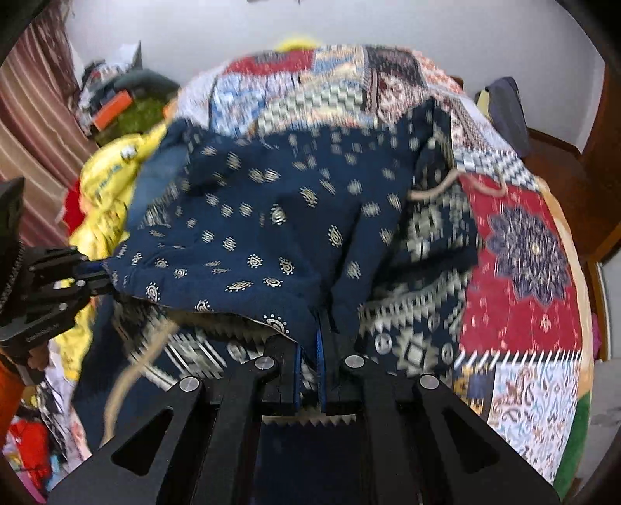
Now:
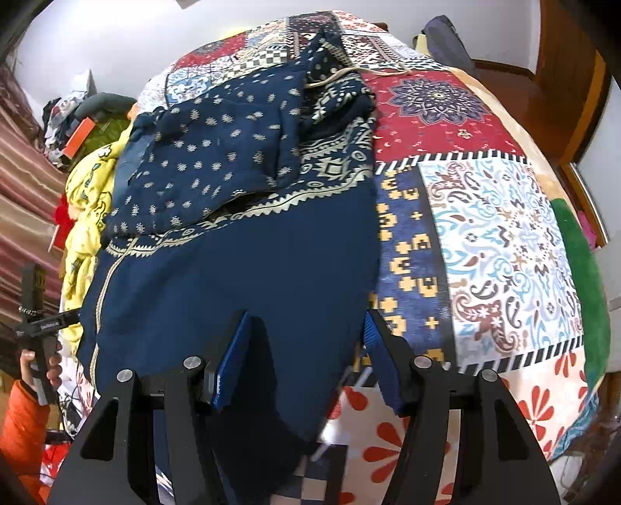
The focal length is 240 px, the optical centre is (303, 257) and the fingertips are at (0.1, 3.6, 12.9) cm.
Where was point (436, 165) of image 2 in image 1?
[510, 370]
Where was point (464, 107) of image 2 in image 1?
[554, 274]
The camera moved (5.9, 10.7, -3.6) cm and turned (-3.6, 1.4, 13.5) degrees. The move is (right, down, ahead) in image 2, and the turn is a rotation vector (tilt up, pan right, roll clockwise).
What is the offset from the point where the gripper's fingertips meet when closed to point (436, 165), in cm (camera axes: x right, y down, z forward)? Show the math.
In image 1: (510, 370)
Lens distortion: too large to triangulate
Estimated depth ≈ 15.1 cm
Right of the camera ≈ 10.1 cm
Down from the camera ≈ -7.0 cm
From the fingertips = (right, down, depth) - fingertips = (10.1, -7.0, 15.1) - (0.1, 3.6, 12.9) = (10.0, -10.6, 2.2) cm
If I closed now, would that point be between the fingertips? no
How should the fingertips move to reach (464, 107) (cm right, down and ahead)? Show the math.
In image 1: (554, 274)
Lens distortion: too large to triangulate
Estimated depth ≈ 16.6 cm
Right of the camera ≈ 16.5 cm
Down from the camera ≈ -15.4 cm
From the fingertips = (right, down, depth) - fingertips = (16.5, -15.4, 16.6) - (0.1, 3.6, 12.9) = (16.4, -19.0, 3.7) cm
If I closed now, would that point be between the fingertips? no
